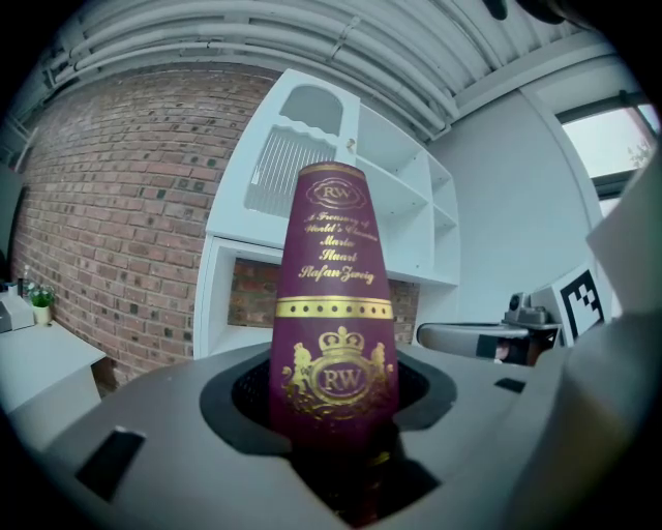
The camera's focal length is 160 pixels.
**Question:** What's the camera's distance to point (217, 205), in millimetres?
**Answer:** Seen from the camera, point (217, 205) lies at a depth of 254 millimetres.

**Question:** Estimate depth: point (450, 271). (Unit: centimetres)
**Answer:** From the viewpoint of this photo, point (450, 271) is 69.3 centimetres away.

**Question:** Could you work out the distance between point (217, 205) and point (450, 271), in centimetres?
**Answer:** The direct distance between point (217, 205) and point (450, 271) works out to 95.7 centimetres.

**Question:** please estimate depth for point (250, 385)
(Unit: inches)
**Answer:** The camera is separated from point (250, 385) by 2.4 inches.

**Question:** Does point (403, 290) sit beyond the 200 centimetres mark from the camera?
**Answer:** No

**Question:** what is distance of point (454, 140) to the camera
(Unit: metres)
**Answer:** Looking through the camera, point (454, 140) is about 0.957 metres away.

